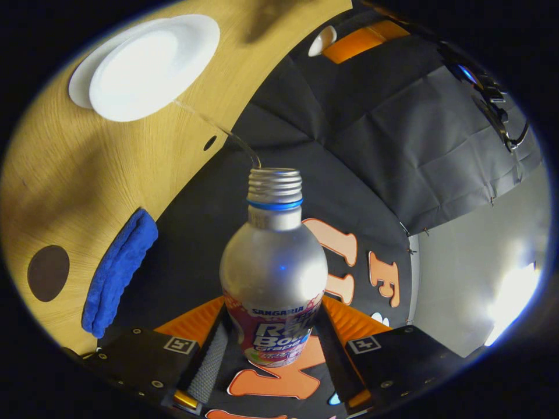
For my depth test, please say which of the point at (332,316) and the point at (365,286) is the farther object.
point at (365,286)
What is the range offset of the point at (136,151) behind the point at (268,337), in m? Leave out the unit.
0.078
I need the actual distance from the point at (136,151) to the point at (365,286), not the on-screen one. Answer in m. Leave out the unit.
0.744
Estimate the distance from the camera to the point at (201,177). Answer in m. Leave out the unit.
0.519
